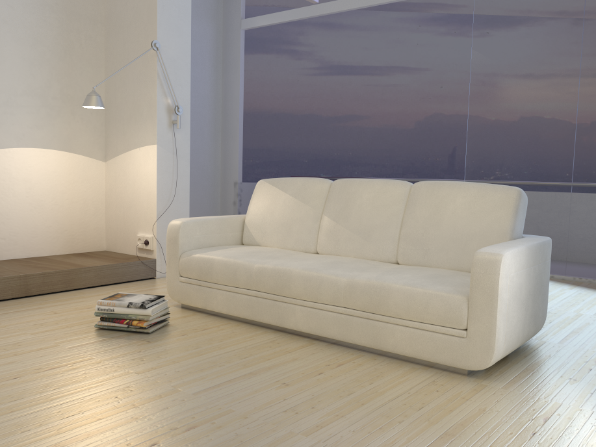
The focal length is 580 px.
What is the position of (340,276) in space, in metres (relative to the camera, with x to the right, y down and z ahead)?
(0.21, 0.27, 2.93)

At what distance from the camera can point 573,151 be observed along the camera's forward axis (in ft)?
16.8

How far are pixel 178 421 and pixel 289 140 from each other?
30.4 ft

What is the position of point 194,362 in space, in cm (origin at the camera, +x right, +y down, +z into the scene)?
(-47, 63, 263)

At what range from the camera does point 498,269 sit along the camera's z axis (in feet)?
7.92

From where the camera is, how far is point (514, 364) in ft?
8.91

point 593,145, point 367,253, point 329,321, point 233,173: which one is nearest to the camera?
point 329,321

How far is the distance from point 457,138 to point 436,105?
29.5 inches

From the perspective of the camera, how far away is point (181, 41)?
15.6ft

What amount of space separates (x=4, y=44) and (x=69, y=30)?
568mm

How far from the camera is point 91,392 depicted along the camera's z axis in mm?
2225

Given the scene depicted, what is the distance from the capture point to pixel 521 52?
5371mm

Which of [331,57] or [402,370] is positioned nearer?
[402,370]

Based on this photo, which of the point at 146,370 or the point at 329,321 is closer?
the point at 146,370

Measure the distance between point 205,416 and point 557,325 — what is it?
2.40 meters

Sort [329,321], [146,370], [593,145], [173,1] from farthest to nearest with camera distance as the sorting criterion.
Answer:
[593,145] > [173,1] > [329,321] > [146,370]

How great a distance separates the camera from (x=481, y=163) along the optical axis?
564cm

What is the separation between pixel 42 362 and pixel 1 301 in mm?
1406

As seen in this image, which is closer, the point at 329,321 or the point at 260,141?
the point at 329,321

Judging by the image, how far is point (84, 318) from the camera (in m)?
3.37

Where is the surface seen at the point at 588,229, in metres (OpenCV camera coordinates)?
(2.56, 0.05, 5.08)

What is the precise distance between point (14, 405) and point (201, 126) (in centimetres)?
575

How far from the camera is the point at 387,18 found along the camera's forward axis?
1086 centimetres
